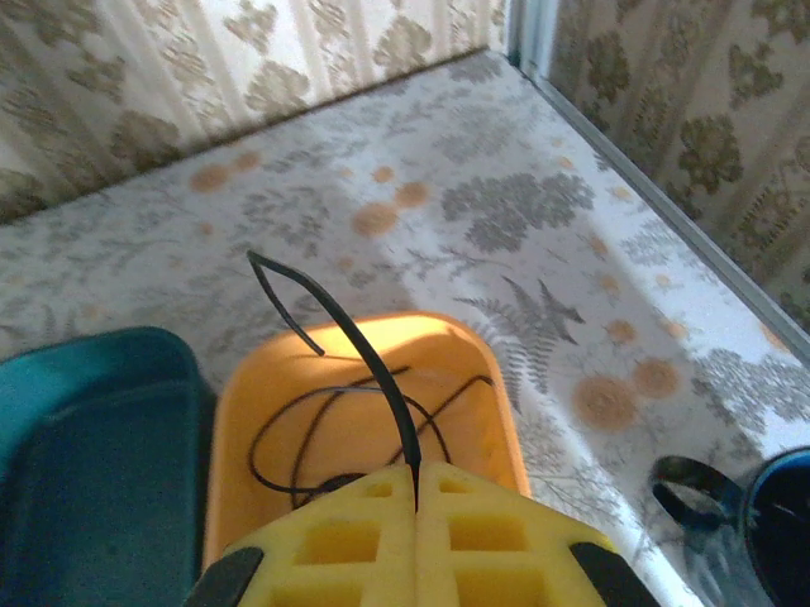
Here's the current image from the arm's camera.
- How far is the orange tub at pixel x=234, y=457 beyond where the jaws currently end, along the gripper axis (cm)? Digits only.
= 14.7
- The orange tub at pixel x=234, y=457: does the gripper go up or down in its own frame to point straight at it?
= down
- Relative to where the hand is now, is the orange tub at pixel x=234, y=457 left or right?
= left
